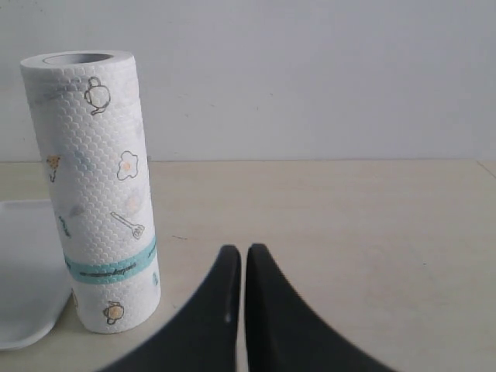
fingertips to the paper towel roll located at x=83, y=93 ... 20.9 centimeters.
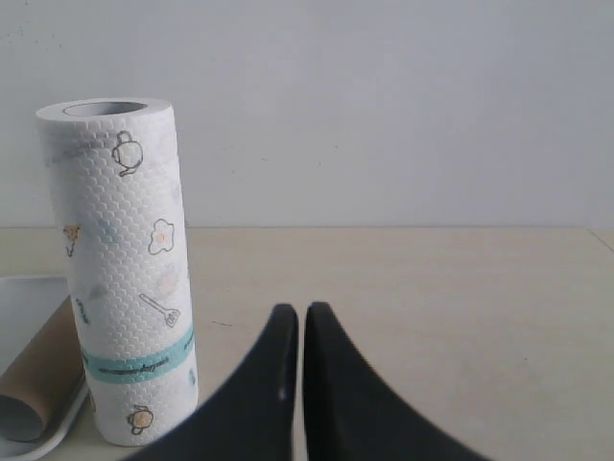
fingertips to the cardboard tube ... 34.1 centimeters.
